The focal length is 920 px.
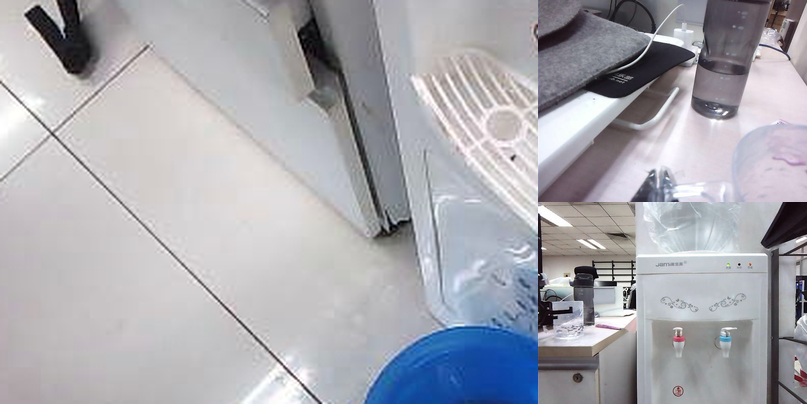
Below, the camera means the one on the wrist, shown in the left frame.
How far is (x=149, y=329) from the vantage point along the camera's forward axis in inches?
45.22

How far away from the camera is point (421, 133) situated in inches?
22.59

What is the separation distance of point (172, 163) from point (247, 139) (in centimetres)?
10.6

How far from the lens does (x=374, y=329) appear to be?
108.8 cm

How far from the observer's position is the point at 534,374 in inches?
32.28

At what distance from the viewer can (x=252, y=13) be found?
66.8 centimetres

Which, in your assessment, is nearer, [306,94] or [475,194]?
[475,194]

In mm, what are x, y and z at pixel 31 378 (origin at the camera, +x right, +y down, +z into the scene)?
(-293, 217, 1160)

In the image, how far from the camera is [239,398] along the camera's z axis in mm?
1093

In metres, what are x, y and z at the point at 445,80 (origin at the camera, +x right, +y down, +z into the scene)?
(0.096, -0.066, 0.502)

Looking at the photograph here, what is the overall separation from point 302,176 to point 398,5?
0.69 m

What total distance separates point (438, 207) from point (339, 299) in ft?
1.46

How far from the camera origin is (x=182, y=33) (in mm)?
981

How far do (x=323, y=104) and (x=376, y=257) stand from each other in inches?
15.07

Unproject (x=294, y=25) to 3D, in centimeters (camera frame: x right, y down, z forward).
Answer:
(1.9, -12.9, 67.3)

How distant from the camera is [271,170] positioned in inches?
47.08

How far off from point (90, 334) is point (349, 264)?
33.4cm

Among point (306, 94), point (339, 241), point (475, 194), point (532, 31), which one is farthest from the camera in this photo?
point (339, 241)

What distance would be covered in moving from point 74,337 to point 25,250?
0.483ft

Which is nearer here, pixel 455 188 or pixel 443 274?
pixel 455 188

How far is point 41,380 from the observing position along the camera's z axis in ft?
3.79

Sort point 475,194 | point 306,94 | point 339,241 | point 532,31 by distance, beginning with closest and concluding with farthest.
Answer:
point 532,31, point 475,194, point 306,94, point 339,241
